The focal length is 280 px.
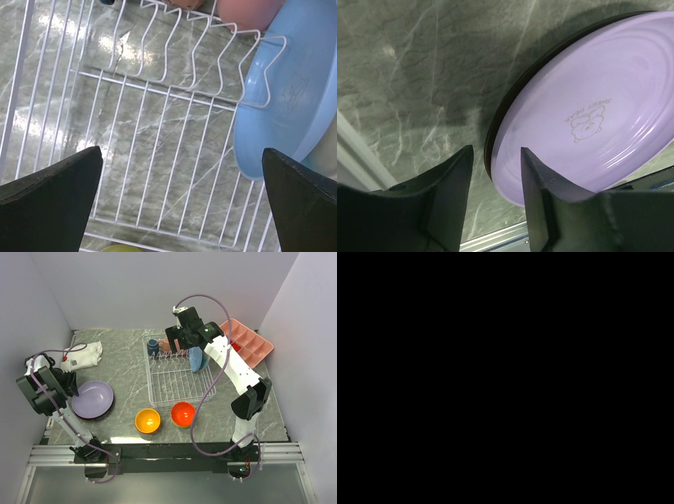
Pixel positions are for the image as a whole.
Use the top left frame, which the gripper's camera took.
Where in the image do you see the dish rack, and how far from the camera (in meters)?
[134, 128], 0.404 meters

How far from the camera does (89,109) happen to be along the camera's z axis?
1.324 feet

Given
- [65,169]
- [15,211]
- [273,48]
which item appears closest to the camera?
[15,211]

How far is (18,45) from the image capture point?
0.396m

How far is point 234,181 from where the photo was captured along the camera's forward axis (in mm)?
408

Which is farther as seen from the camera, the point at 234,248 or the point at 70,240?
the point at 234,248

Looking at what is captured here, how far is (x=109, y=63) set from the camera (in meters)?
0.393

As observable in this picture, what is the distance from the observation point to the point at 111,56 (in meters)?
0.392

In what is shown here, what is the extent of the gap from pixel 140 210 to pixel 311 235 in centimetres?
35.6

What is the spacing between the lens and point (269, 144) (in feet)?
0.963

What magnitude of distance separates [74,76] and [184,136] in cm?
17.3

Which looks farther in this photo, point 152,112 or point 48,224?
point 152,112

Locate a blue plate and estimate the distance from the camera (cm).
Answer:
(293,85), 27.6 cm

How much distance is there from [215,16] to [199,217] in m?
0.286

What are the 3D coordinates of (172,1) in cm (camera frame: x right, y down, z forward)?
(0.4, -14.8, 33.2)

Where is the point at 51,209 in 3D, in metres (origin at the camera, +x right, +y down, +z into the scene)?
(-0.041, 0.029, 0.102)

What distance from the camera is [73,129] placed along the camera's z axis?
16.07 inches

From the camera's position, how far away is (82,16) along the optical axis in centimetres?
38.7

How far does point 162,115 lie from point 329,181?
314 mm
